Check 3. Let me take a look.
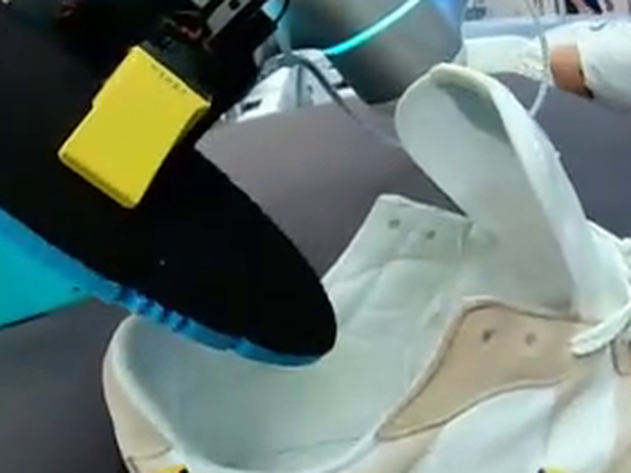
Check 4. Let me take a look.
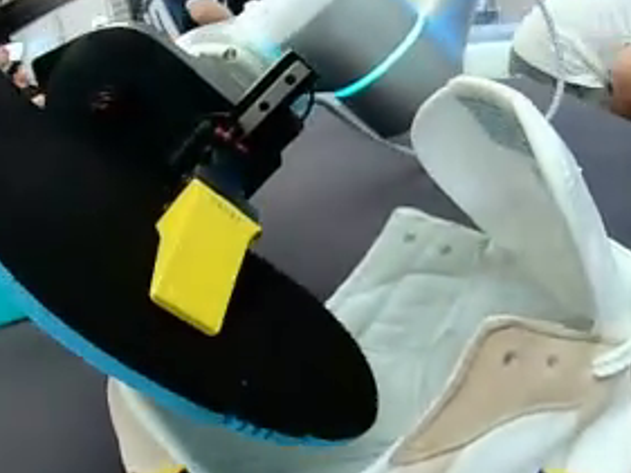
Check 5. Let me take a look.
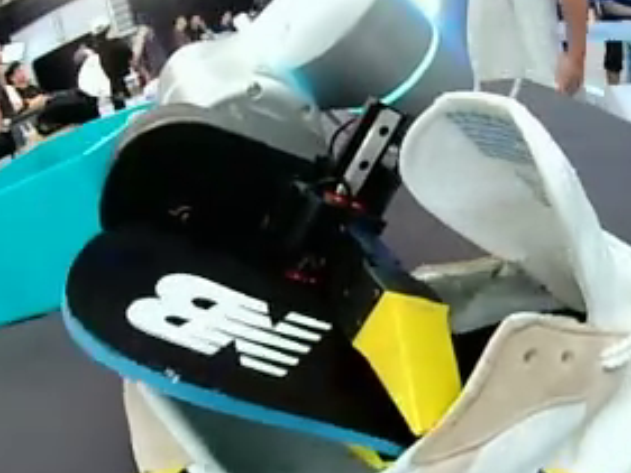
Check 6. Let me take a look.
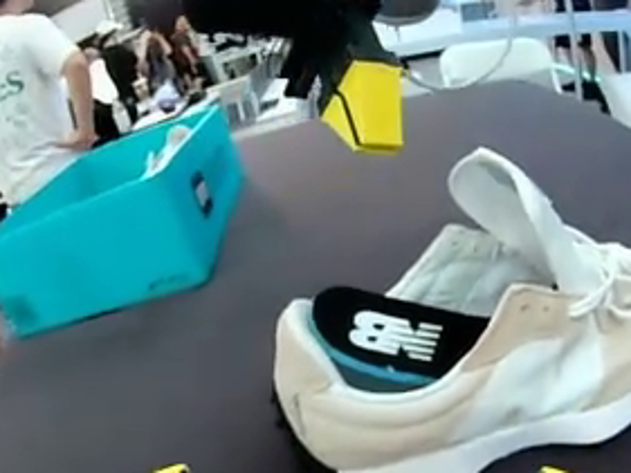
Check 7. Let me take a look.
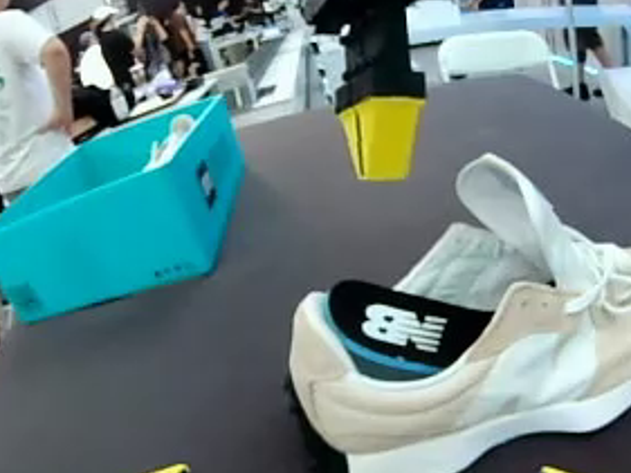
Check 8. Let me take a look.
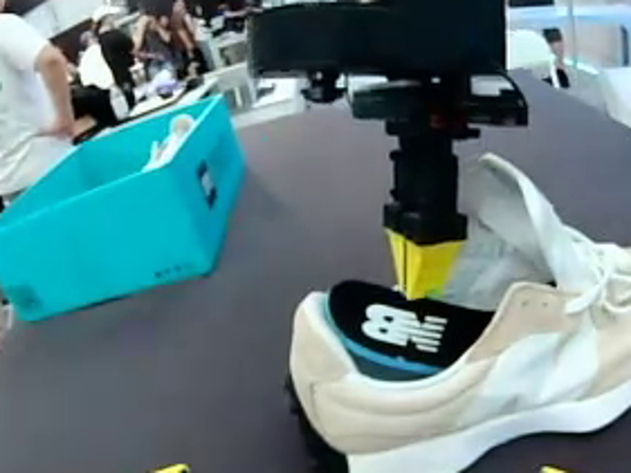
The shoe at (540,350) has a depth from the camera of 217 millimetres.
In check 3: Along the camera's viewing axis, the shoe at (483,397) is 116 millimetres out.
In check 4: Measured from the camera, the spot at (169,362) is 104 millimetres away.
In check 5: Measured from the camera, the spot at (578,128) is 579 millimetres away.
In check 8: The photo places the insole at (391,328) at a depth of 240 millimetres.
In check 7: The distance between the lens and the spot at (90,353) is 464 millimetres.
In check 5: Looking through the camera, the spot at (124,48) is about 3471 millimetres away.
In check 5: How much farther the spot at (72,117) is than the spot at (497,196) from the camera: 1883 millimetres.
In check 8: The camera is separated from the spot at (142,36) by 3523 millimetres.
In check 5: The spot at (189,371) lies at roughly 102 millimetres from the camera.
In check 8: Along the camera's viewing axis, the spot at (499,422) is 236 millimetres out.
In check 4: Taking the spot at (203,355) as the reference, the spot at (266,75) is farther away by 75 millimetres.
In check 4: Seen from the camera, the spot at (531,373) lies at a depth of 105 millimetres.
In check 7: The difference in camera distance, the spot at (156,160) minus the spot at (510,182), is 437 millimetres.
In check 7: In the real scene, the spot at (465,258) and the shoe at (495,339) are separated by 74 millimetres, point to point.
